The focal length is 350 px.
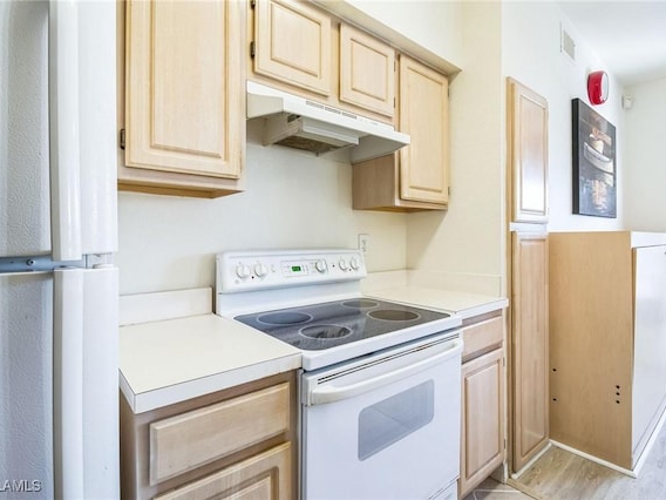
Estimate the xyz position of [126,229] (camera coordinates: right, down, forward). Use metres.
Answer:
(-0.71, -0.07, 1.22)

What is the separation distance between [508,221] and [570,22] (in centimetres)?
174

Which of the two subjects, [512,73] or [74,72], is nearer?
[74,72]

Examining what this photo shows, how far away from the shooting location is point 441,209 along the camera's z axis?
192 centimetres

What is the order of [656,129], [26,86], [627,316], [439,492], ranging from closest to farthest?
1. [26,86]
2. [439,492]
3. [627,316]
4. [656,129]

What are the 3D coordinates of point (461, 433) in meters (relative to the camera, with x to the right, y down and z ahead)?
(0.53, 0.76, 1.45)

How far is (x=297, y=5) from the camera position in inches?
51.7

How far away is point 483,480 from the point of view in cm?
172

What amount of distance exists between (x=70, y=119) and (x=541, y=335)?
2.24m

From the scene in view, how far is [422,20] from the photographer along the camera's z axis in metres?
1.66

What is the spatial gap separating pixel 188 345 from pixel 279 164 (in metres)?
0.91

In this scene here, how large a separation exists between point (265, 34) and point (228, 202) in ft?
2.06

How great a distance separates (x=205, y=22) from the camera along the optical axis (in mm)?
1077

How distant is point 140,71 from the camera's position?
3.19 ft

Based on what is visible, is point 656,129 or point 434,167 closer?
point 434,167

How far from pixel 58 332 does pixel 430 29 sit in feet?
6.23

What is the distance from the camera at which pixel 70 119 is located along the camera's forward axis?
18.3 inches

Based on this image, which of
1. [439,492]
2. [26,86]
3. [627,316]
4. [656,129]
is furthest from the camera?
[656,129]

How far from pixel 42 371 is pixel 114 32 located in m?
0.49

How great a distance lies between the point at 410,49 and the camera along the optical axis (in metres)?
1.69

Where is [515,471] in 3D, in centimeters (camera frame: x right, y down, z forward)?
(92, 111, 176)

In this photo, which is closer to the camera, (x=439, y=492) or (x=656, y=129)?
(x=439, y=492)

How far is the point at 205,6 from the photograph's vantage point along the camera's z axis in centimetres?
107
